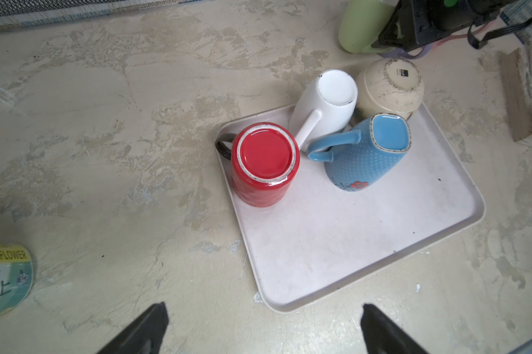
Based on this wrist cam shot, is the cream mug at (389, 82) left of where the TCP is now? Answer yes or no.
No.
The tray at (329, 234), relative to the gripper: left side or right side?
Right.
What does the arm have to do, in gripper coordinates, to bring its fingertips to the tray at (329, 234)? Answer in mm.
92 millimetres right, then 114 millimetres down, then 169 millimetres forward.
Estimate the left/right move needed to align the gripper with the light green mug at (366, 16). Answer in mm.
170 millimetres right.
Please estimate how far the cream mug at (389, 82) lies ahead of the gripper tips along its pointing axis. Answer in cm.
24 centimetres.
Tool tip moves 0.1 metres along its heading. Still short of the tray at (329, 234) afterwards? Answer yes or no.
Yes.
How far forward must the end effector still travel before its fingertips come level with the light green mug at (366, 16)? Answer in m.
0.36 metres.
